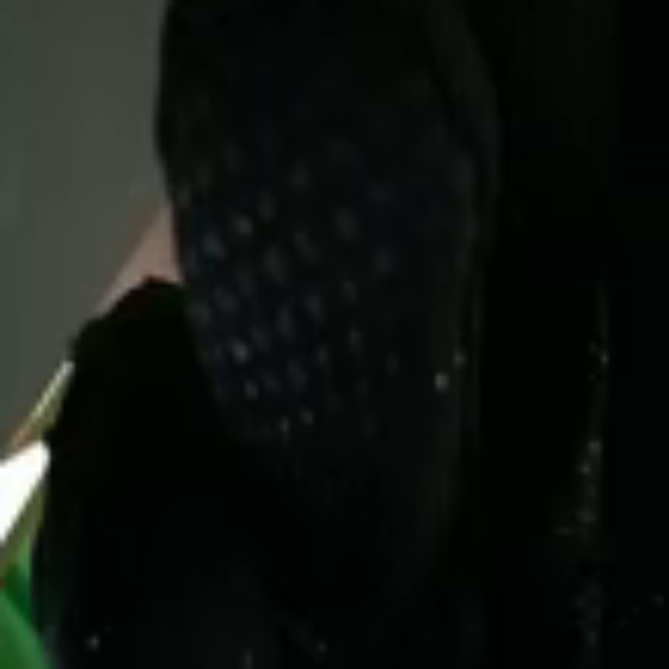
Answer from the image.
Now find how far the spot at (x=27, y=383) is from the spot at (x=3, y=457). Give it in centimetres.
3.8 cm.

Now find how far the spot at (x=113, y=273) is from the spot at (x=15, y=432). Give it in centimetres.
5.4 cm.

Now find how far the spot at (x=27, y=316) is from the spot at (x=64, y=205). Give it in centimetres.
3.6 cm.

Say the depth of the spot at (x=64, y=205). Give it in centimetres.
21.8 cm.

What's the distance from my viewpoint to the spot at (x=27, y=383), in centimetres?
27.8 cm.

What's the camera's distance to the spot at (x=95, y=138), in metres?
0.209 m.

